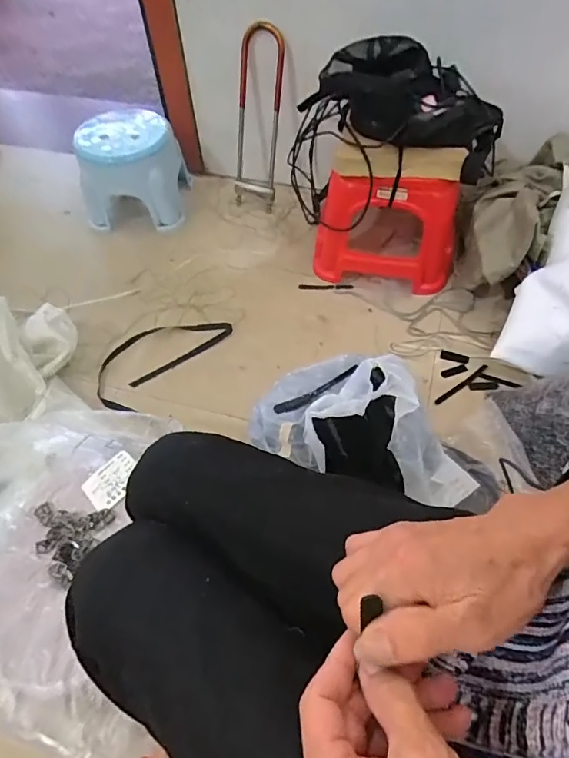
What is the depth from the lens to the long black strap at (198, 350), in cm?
100.3
